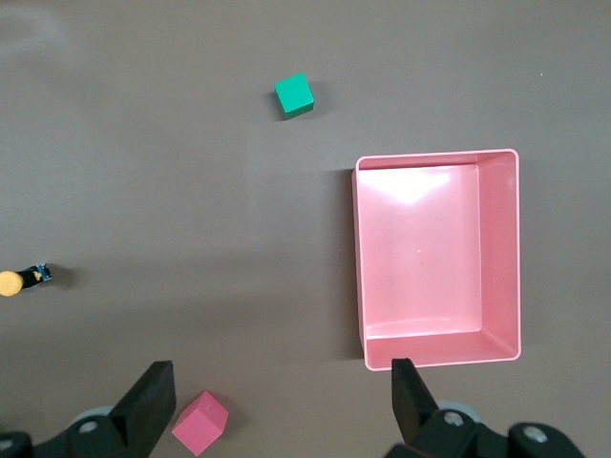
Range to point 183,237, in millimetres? ~627 millimetres
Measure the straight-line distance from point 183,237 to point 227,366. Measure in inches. ~9.5 inches
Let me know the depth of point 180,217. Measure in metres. ~0.625 metres
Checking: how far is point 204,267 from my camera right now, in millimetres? ~633 millimetres
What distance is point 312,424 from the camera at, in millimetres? ~662 millimetres
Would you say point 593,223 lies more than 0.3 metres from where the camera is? Yep
